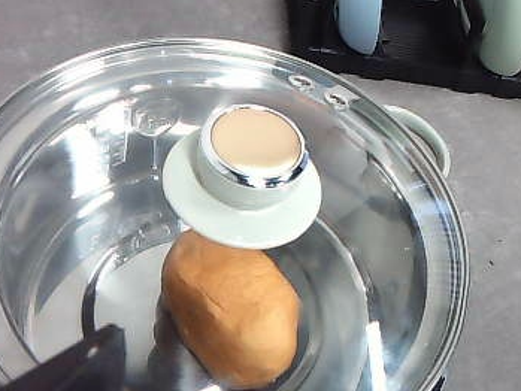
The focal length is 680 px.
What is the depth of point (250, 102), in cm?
39.6
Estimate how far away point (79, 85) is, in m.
0.353
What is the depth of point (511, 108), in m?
0.681
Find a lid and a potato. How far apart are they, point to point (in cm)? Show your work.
Lid: at (61, 224), depth: about 37.0 cm
Potato: at (230, 302), depth: about 34.4 cm
Offset in the image plane: about 10.3 cm
Depth offset = 37.0 - 34.4 = 2.6 cm
Straight-line distance = sqrt(offset in the image plane^2 + depth offset^2) = sqrt(10.3^2 + 2.6^2) = 10.6 cm
